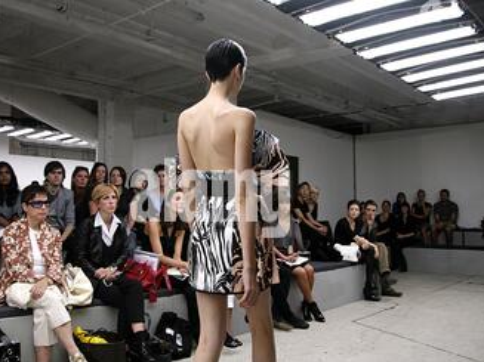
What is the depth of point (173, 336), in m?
3.29
